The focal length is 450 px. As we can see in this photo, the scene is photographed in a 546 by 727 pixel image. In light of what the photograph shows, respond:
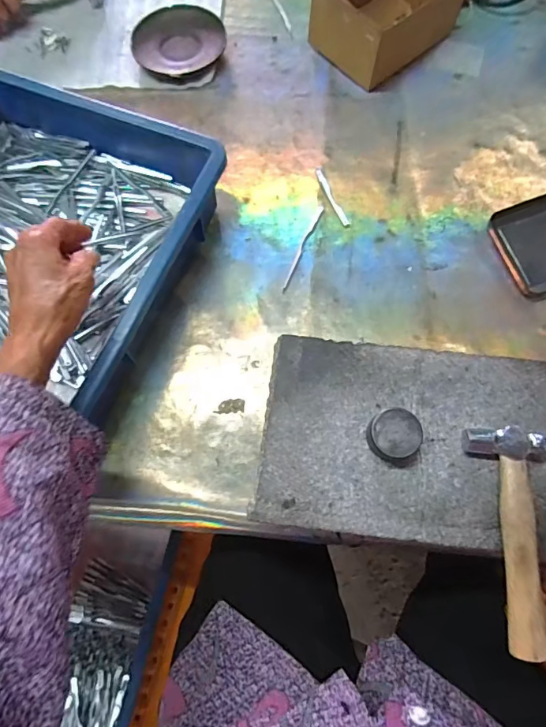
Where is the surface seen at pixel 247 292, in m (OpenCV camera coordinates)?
(-0.026, -0.073, 0.457)

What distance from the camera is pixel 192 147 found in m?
0.438

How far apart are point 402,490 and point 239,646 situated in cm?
20.8

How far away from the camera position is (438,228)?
0.479 m

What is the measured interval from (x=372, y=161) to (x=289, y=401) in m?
0.320

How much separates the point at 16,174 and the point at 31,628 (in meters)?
0.465

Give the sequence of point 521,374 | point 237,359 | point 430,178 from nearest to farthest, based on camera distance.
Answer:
point 521,374 < point 237,359 < point 430,178

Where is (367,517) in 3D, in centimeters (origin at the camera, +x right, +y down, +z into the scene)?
(7.0, 11.5, 33.2)

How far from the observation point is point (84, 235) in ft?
1.255

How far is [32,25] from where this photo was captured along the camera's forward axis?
1.969ft

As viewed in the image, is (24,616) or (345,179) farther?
(345,179)

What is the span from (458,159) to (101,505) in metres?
0.528

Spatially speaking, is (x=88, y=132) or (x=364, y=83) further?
(x=364, y=83)

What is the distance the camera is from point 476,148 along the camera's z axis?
52.1cm

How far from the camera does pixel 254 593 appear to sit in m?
0.467

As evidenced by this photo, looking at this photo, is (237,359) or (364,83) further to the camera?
(364,83)

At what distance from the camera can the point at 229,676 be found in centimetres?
38.4

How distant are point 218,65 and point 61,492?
0.548 meters

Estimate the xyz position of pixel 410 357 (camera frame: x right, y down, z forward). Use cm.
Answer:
(11.5, -0.5, 37.1)

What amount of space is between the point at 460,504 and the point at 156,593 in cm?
42.0

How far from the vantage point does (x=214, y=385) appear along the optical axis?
16.85 inches

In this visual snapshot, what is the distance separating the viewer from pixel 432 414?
356mm

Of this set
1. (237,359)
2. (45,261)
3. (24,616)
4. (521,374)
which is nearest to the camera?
(24,616)
